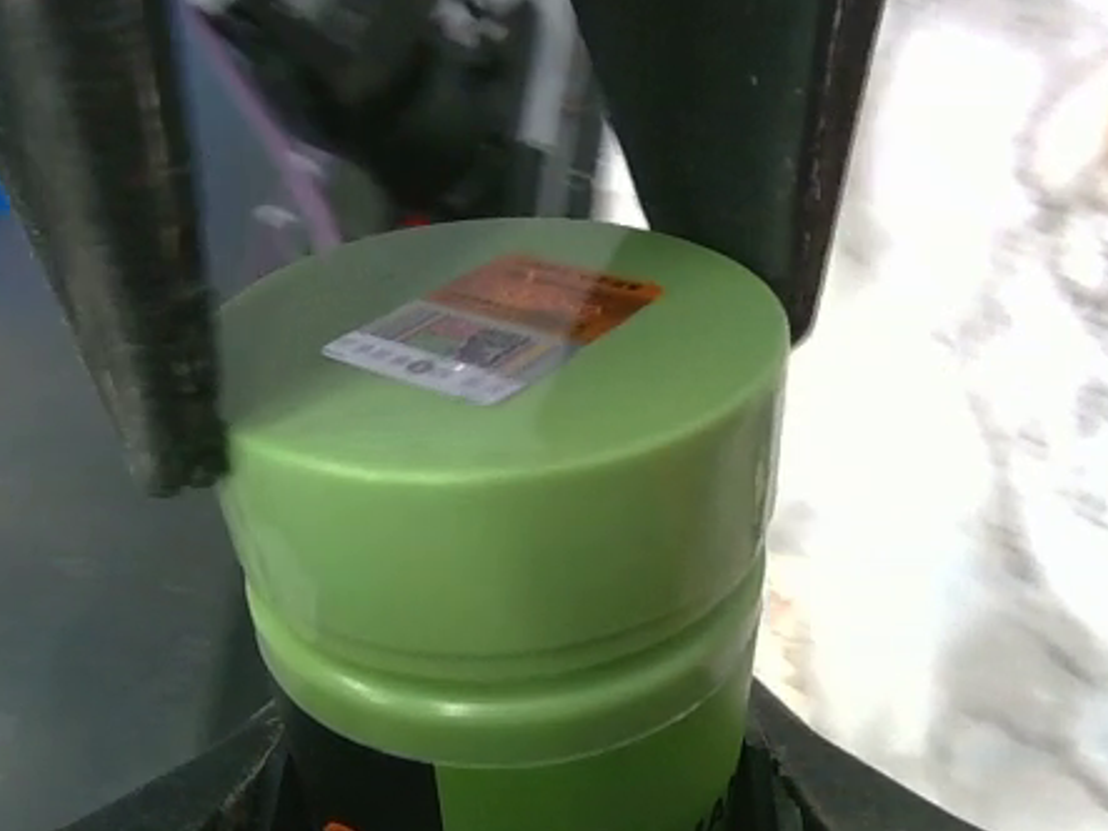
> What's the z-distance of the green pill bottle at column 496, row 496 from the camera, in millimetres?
64mm
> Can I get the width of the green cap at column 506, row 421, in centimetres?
4.0cm
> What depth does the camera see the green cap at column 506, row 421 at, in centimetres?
6.8cm
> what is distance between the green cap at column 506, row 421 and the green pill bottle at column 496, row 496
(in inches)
0.3in
